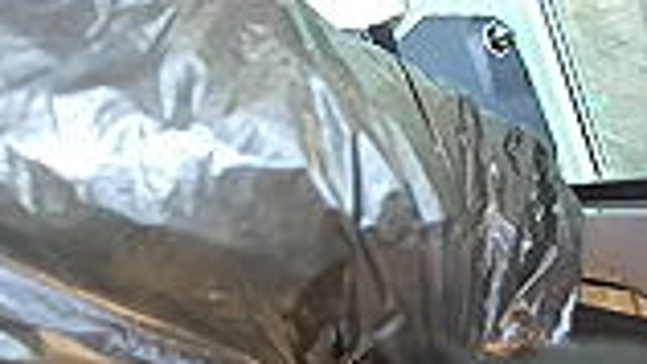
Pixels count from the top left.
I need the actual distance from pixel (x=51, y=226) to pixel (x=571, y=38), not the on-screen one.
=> Close to 110.1 centimetres.
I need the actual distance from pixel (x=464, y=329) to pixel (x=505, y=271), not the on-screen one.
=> Close to 2.7 centimetres.
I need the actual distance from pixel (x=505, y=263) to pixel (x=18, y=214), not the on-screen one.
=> Close to 14.8 centimetres.
